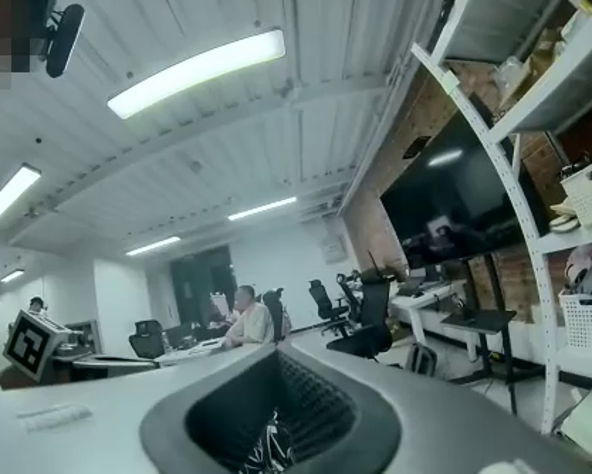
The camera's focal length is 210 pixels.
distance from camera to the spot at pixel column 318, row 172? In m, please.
around 3.72 metres

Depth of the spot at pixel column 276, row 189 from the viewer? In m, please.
around 3.89 metres

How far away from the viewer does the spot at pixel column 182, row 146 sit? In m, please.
around 1.87 metres

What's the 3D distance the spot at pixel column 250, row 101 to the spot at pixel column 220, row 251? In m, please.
around 3.36 metres

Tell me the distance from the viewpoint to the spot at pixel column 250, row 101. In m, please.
around 1.86 metres

